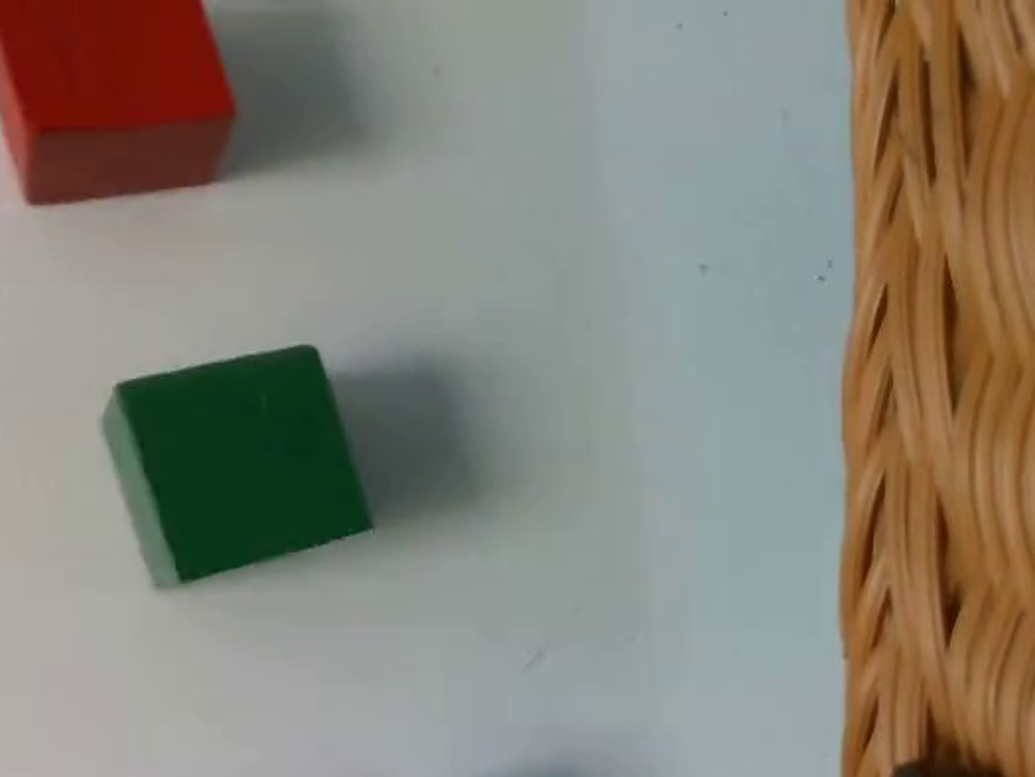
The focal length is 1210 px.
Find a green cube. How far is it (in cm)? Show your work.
Pixel: (229, 452)
Edge pixels: (123, 491), (343, 429)
Span in pixels = √((343 − 123)² + (491 − 429)²) = 229 px
Actual span ≈ 5.9 cm
Depth = focal length × actual span ÷ span in pixels = 1210 × 5.9 ÷ 229 = 31.2 cm
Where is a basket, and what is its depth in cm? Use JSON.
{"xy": [1024, 393], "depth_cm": 9.6}
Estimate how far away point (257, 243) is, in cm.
35.8
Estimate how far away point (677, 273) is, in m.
0.420
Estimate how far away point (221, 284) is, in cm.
35.2
